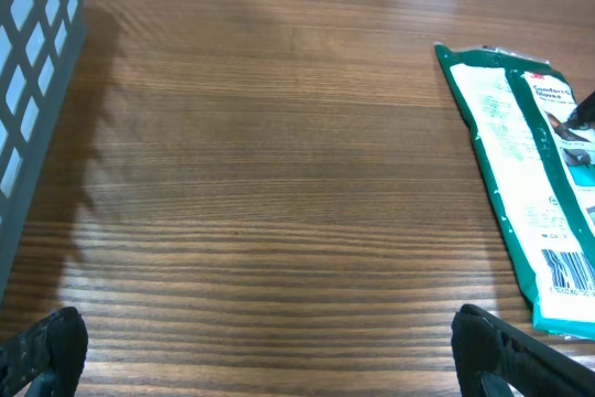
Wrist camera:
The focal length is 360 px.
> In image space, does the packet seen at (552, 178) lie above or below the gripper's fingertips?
In the image, the packet seen at (552, 178) is above the gripper's fingertips.
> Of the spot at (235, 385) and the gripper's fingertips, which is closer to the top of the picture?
The gripper's fingertips are closer to the top edge than the spot at (235, 385).
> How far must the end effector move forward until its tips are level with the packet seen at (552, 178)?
That'd be 197 millimeters.
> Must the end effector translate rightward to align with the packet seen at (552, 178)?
Yes.
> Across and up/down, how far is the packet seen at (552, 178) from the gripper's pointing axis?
It's 229 millimeters to the right and 39 millimeters down.
